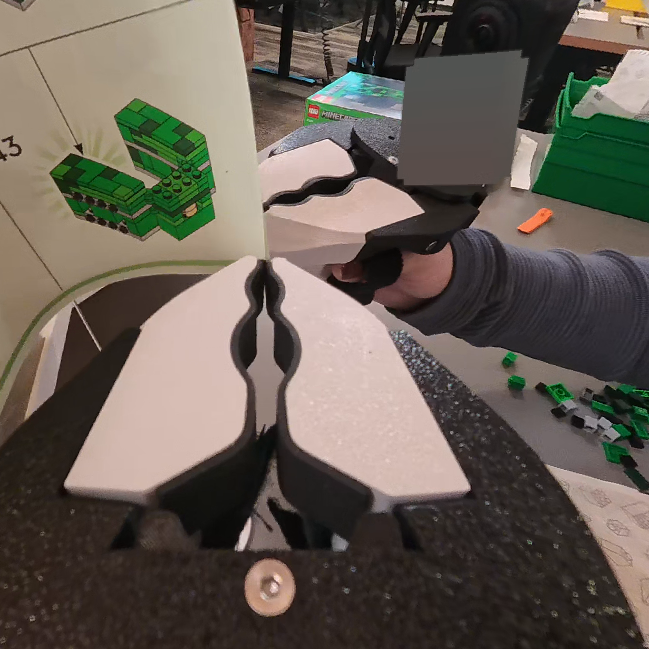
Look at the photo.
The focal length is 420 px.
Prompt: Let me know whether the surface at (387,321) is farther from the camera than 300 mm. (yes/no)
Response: Yes

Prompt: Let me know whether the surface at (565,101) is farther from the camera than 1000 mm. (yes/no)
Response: No

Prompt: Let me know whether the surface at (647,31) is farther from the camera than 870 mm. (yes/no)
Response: Yes

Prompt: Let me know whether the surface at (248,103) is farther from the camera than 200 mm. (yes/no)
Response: No

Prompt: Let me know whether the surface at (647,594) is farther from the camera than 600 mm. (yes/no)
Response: No

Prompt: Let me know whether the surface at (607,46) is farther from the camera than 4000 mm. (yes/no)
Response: No

